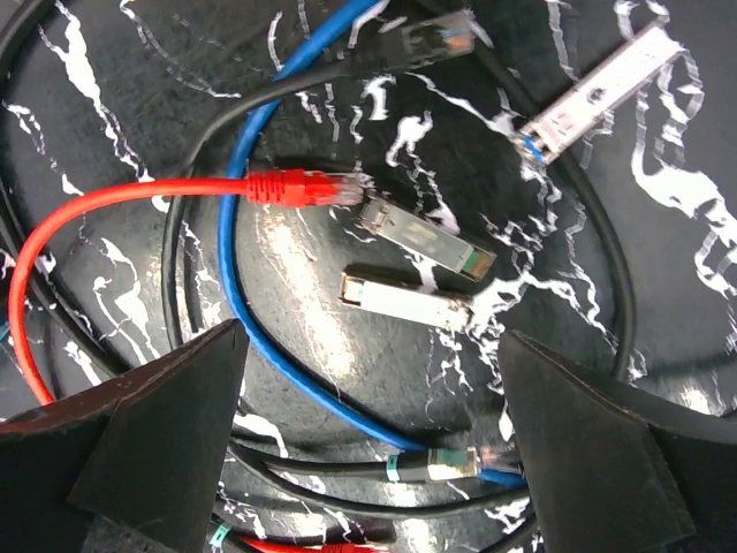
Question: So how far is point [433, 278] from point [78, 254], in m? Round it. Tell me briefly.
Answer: From point [433, 278] to point [78, 254] it is 0.17 m.

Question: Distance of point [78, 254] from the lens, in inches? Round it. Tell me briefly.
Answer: From where the picture was taken, point [78, 254] is about 8 in away.

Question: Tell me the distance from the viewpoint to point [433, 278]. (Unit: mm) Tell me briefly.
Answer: The estimated depth of point [433, 278] from the camera is 195 mm.

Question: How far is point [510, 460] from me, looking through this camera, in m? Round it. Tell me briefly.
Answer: The depth of point [510, 460] is 0.22 m.

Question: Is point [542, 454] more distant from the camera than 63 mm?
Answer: yep

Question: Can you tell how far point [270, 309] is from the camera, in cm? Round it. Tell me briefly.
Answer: Measured from the camera, point [270, 309] is 21 cm away.

